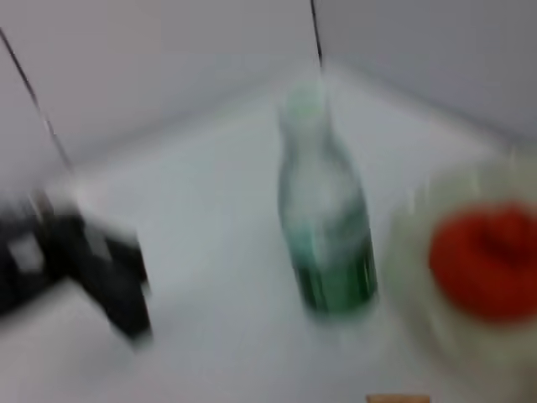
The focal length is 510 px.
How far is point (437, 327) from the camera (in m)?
0.326
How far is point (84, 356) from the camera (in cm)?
44.1
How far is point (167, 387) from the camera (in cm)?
39.5
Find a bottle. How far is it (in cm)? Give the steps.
Location: (328, 227)
Opposite edges: (277, 206), (362, 189)
Apparent size = sqrt((362 - 277)^2 + (206 - 189)^2) = 87 px
True size: about 5.6 cm
Distance from the camera = focal length * true size / apparent size = 510 * 5.6 / 87 = 32.8 cm
